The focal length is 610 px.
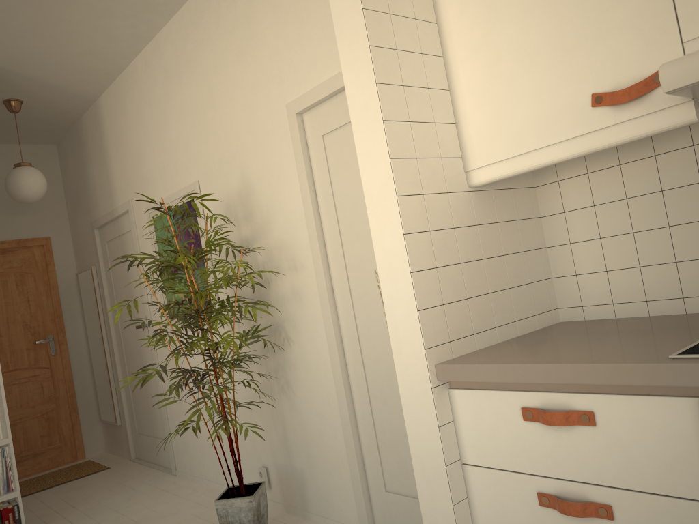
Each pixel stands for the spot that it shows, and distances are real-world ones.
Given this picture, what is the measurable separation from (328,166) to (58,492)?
3.45m

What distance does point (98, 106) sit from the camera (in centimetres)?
472

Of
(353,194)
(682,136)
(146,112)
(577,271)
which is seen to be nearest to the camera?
(682,136)

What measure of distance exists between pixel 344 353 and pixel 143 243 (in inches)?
87.5

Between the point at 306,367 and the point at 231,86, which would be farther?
the point at 231,86

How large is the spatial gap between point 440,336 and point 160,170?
2976mm

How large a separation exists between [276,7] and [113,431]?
4086 mm

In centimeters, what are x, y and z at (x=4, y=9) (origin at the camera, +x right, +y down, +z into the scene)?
(-183, -131, 320)

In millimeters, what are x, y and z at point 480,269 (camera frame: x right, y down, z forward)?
(359, 34, 1664)

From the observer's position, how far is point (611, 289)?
68.5 inches

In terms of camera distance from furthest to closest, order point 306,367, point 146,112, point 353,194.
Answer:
1. point 146,112
2. point 306,367
3. point 353,194

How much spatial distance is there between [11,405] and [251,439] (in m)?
2.89

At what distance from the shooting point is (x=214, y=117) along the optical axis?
3.37 m

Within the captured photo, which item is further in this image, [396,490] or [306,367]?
[306,367]

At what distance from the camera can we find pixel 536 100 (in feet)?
4.88

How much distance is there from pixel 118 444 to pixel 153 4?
12.1 ft

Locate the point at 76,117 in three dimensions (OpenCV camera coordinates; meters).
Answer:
(-2.27, -1.17, 5.03)

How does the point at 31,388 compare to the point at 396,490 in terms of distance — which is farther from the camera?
the point at 31,388

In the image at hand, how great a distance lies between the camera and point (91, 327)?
5394 mm

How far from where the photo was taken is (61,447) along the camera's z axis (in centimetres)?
535

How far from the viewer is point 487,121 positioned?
160cm

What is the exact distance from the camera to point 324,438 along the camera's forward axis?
9.55 ft

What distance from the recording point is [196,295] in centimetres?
273
